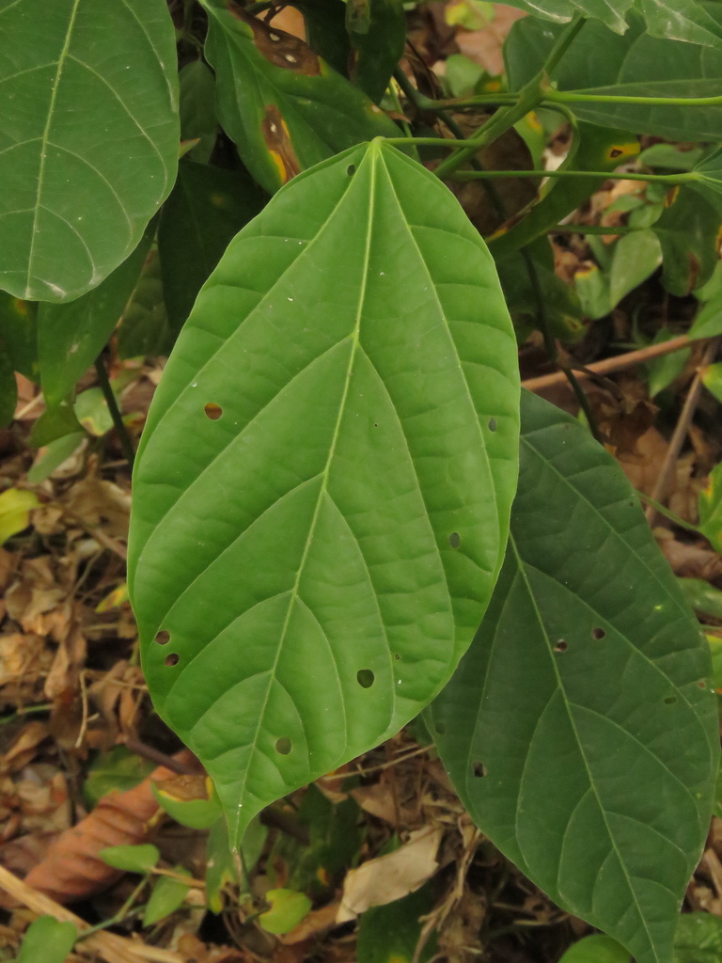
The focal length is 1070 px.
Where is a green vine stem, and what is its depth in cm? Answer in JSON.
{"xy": [515, 109], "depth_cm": 24.9}
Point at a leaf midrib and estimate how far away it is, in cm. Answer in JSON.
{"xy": [324, 477], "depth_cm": 21.5}
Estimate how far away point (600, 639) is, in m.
0.280
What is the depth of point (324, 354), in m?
0.218
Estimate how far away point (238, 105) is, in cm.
25.5
